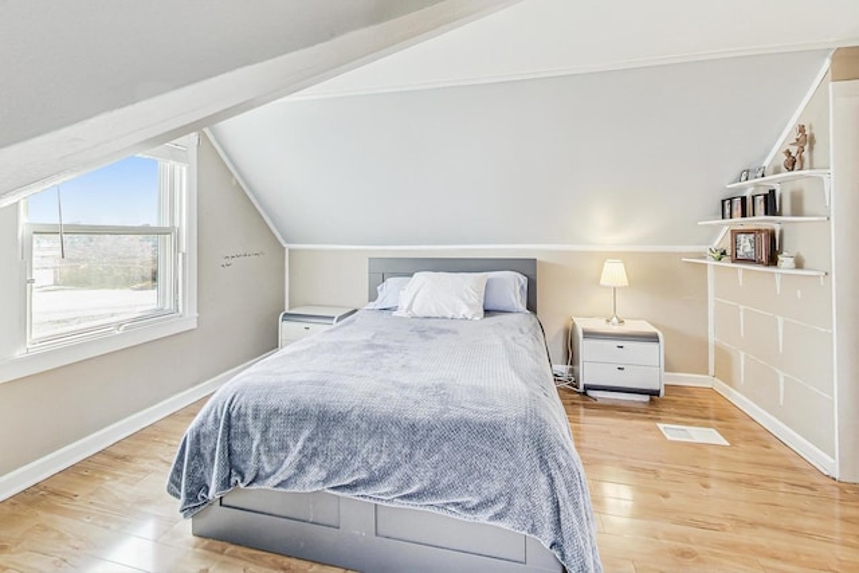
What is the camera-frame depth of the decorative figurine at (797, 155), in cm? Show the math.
Edges: (800, 123), (791, 171)
Real size parallel to the image plane ≈ 27.9 cm
Size in the image = √((800 − 791)² + (171 − 123)²) = 49 px
Focal length ≈ 420 px
Distance from the camera = focal length × real size / size in the image = 420 × 27.9 / 49 = 239.1 cm
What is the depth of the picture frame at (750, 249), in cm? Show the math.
Edges: (730, 247), (776, 247)
Real size parallel to the image plane ≈ 29.4 cm
Size in the image = 776 − 730 = 46 px
Distance from the camera = focal length × real size / size in the image = 420 × 29.4 / 46 = 268.4 cm
